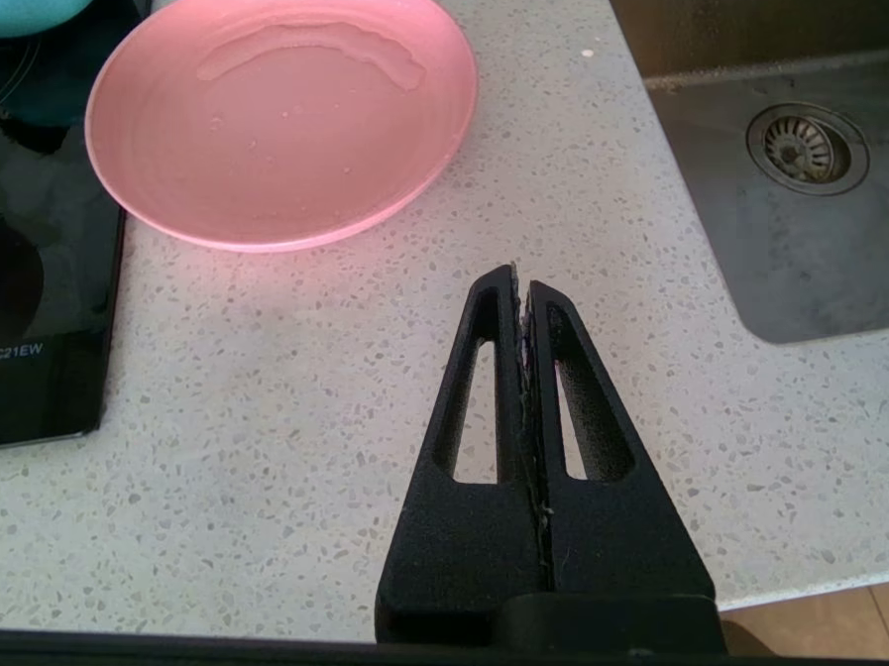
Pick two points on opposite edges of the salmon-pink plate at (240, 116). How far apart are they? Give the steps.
Actual size ~ 19.9 cm
Edge pixels: (86, 144), (476, 74)
Apparent size = sqrt((476 - 86)**2 + (144 - 74)**2) = 396 px
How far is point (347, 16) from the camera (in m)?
0.389
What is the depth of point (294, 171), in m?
0.340
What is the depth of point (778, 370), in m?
0.284
